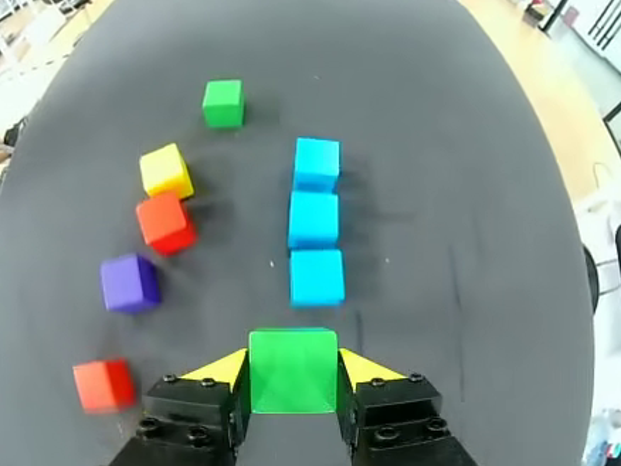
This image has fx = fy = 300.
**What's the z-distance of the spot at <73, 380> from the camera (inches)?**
Looks like 6.0 in.

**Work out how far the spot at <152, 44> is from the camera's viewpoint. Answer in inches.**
Somewhere near 11.0 in.

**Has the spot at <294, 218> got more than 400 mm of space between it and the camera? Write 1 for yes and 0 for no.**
0

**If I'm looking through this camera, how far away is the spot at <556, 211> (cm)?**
Roughly 25.6 cm from the viewpoint.

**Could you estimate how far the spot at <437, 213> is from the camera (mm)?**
Estimated at 233 mm.

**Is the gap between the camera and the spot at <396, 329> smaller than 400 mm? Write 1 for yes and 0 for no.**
1

